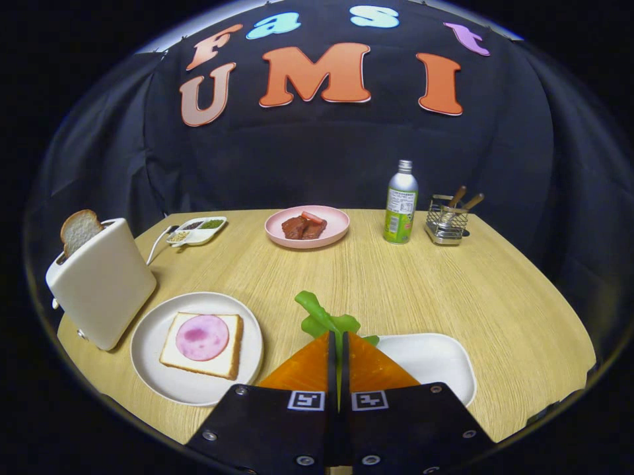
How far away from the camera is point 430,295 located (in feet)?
1.026

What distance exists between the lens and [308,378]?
82 millimetres

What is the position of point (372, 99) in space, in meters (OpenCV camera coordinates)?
(0.161, -0.511, 0.544)

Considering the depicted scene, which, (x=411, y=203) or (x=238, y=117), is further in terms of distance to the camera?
(x=238, y=117)

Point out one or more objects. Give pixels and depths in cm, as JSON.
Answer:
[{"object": "bread", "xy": [202, 344], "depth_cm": 20.7}, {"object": "wooden table", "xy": [374, 283], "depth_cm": 35.6}]

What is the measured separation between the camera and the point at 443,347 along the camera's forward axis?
0.198 metres

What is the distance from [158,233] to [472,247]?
95.5 centimetres

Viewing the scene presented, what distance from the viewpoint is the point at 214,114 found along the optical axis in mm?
660

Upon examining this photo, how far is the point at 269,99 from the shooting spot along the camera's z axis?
0.600 metres

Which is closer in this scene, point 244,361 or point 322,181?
point 244,361

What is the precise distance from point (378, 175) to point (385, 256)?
38.5 cm

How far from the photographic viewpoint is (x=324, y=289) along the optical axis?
347mm

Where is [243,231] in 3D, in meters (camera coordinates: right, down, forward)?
(-0.208, -0.021, 0.589)

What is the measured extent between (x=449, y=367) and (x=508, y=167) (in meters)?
0.755

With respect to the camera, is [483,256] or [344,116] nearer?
[483,256]

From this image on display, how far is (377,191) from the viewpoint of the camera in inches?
28.34

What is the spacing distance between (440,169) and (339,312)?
2.102 feet

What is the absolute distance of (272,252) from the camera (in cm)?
47.2
